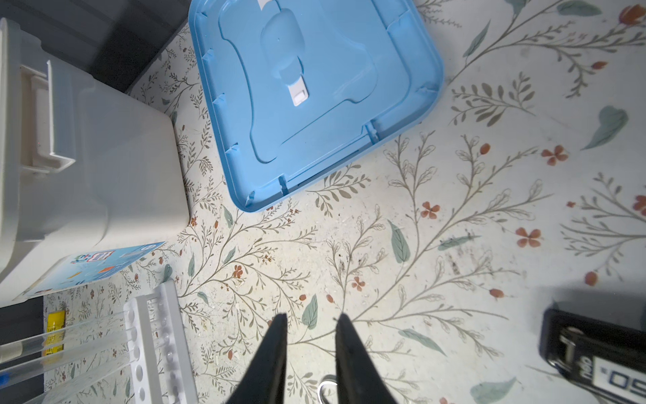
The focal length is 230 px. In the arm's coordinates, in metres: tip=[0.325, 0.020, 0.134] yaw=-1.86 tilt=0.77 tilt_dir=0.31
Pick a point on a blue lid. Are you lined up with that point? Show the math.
Blue lid: at (315, 88)
Going straight down, the gripper lands at: (374, 274)
Offset right in the image ≈ -0.052 m
Offset up in the image ≈ 0.177 m
Image right, in the arm's axes = (cos(yaw), sin(yaw)) = (cos(-1.86), sin(-1.86)) = (-0.285, -0.958)
Image up, in the arm's axes = (-sin(yaw), cos(yaw)) = (0.958, -0.285)
Move = offset right · image right + offset up · image up = -0.052 · (-0.285, -0.958) + 0.177 · (0.958, -0.285) = (0.184, -0.001) m
Goal = tip + move = (0.325, 0.020) + (0.184, -0.001) = (0.509, 0.019) m
Length of the move = √(0.184² + (-0.001)²) = 0.184 m
Lined up (within 0.02 m)? 0.184 ≥ 0.02, so no
